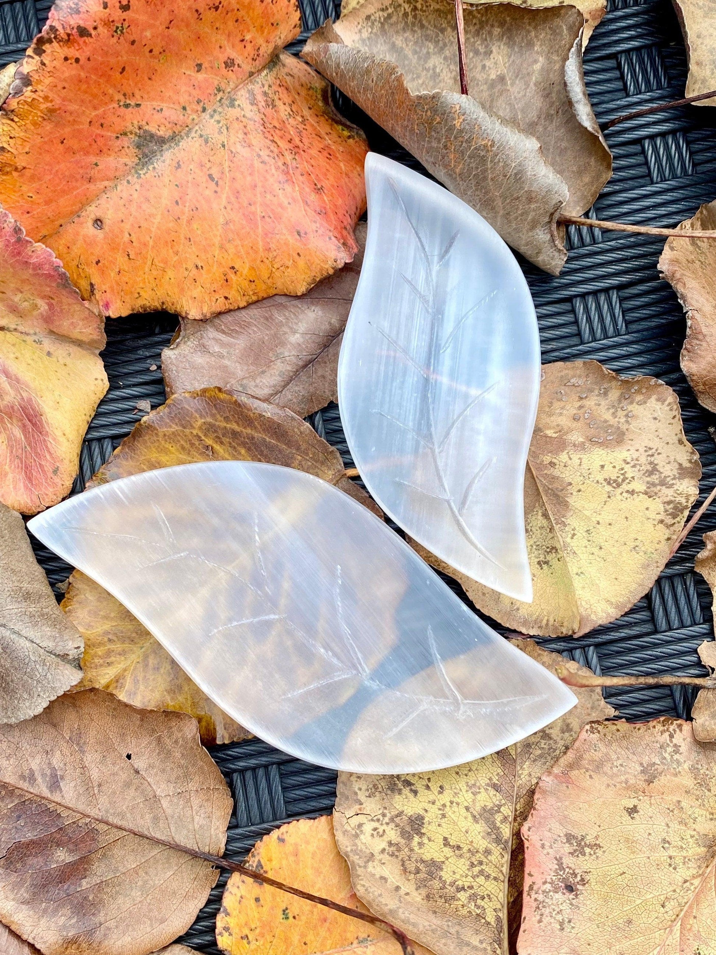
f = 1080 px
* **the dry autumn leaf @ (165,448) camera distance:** 0.203 m
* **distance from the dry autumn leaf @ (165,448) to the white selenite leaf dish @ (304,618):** 0.041 m
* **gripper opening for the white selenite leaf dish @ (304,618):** 0.046 m
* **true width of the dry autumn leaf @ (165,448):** 0.054 m
